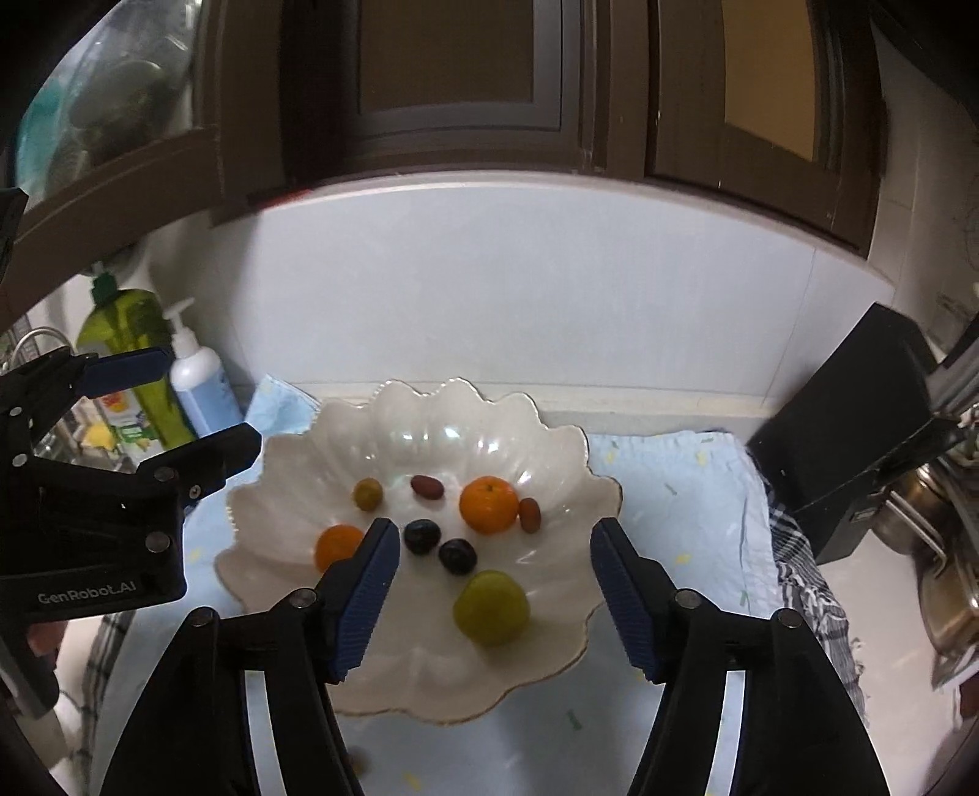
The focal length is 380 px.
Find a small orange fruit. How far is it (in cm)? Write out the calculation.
Location: (487, 504)
Edges: (468, 484), (510, 526)
Size in the image = √((510 − 468)² + (526 − 484)²) = 59 px
Actual size ≈ 4.5 cm
Distance = focal length × actual size ÷ size in the image = 380 × 4.5 ÷ 59 = 29.0 cm
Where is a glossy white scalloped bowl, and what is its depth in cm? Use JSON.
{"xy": [423, 670], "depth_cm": 19.3}
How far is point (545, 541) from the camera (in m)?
0.274
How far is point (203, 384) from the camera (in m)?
0.287
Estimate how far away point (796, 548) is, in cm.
25.4
